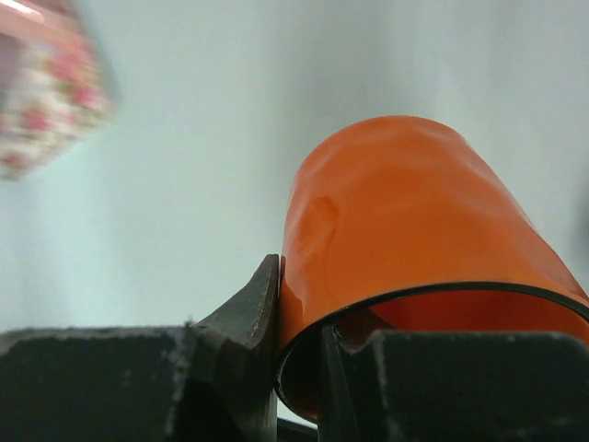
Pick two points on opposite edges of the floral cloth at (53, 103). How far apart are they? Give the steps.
Real size ≈ 12.5 cm
Edge pixels: (53, 47), (53, 157)
Size in pixels = 157 − 47 = 110 px
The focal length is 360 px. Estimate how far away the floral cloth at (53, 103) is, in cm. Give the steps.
Distance = focal length × real size ÷ size in pixels = 360 × 12.5 ÷ 110 = 40.9 cm
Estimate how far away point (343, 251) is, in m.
0.09
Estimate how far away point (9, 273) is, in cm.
51.2
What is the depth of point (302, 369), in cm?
11.4
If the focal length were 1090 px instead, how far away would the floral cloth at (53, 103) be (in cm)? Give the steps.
Distance = focal length × real size ÷ size in pixels = 1090 × 12.5 ÷ 110 = 123.9 cm
